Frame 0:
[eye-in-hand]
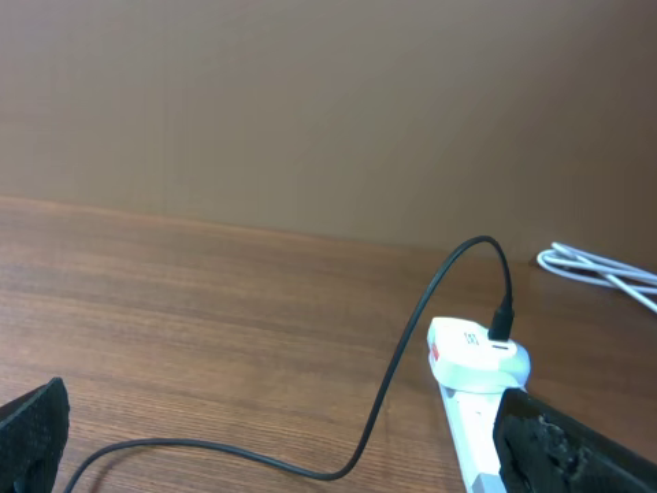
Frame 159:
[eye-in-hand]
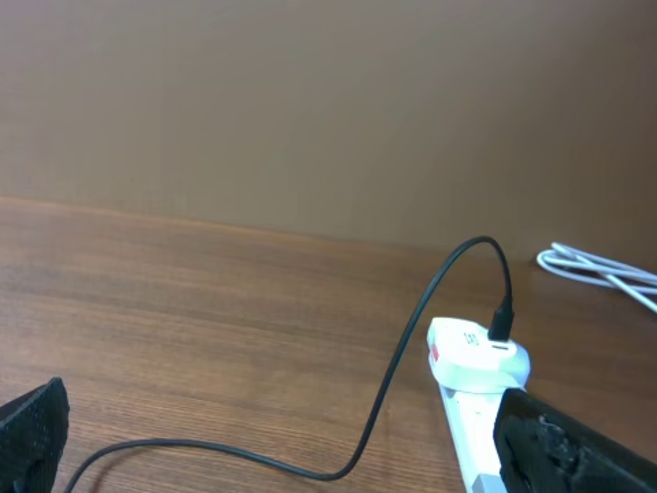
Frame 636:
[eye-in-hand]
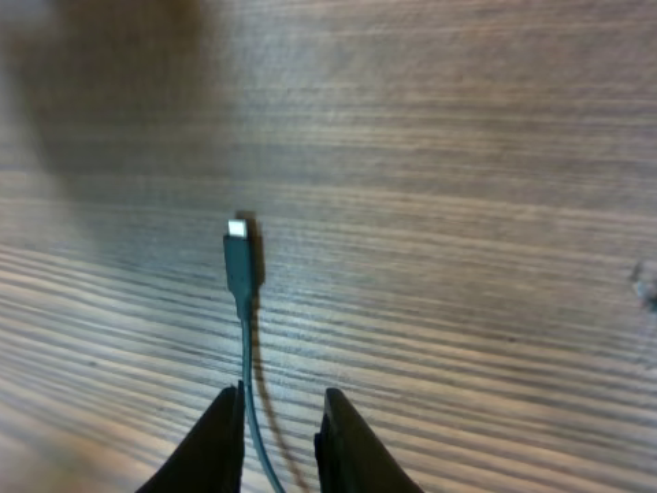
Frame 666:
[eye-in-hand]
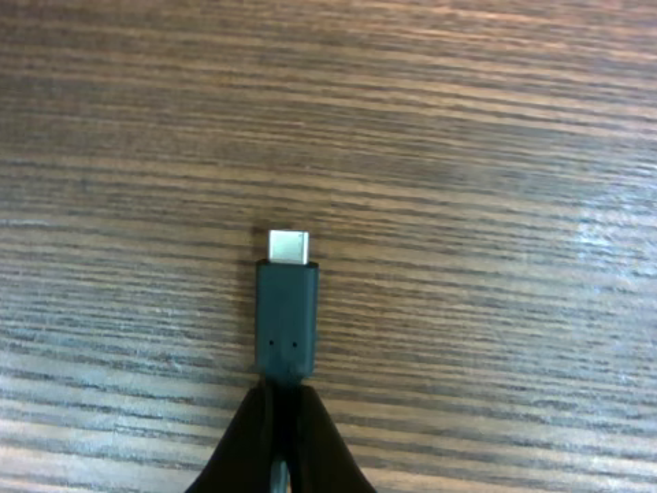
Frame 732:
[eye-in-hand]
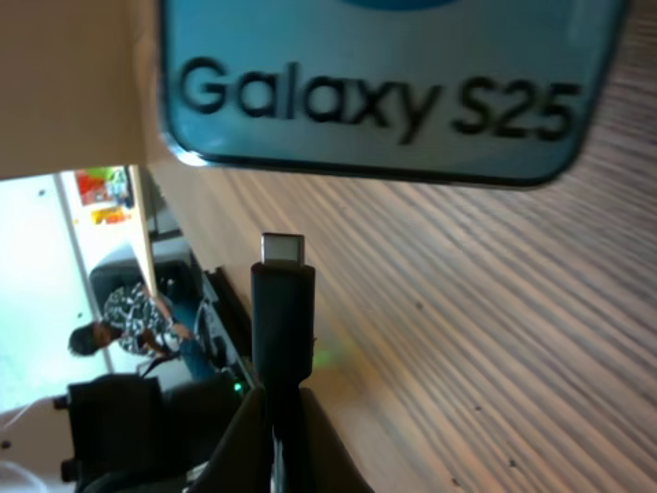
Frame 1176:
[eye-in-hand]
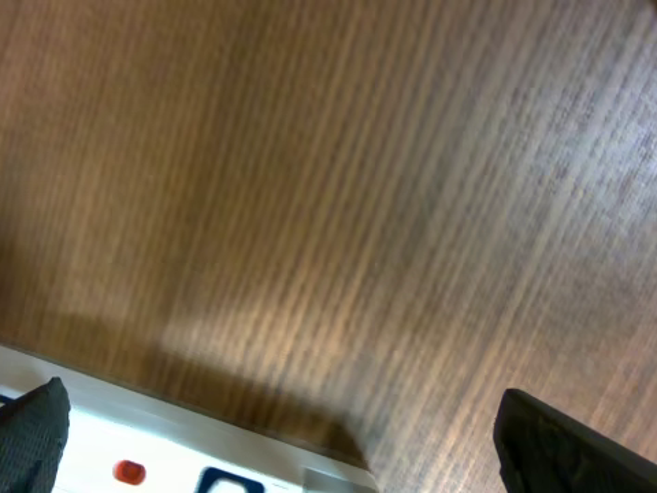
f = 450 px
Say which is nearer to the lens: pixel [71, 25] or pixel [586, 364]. pixel [71, 25]
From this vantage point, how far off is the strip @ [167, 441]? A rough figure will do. 99 mm
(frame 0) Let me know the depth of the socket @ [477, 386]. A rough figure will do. 343 mm
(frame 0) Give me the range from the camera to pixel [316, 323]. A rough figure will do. 440 mm
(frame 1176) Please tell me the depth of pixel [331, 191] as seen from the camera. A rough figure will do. 116 mm
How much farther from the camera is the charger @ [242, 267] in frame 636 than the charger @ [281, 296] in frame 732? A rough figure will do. 79 mm
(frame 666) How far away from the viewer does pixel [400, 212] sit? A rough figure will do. 92 mm
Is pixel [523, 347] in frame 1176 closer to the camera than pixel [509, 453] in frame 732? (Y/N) Y
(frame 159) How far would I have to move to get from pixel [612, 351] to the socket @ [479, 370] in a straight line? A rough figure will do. 223 mm
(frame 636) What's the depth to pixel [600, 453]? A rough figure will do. 158 mm
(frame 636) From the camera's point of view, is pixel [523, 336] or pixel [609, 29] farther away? pixel [523, 336]
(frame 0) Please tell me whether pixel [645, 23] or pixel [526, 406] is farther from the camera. pixel [645, 23]
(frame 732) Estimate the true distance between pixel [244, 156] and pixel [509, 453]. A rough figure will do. 146 mm
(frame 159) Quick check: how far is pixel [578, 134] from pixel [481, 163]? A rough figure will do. 116 mm
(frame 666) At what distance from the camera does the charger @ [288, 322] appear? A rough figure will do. 88 mm
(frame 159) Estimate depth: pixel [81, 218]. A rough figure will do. 577 mm
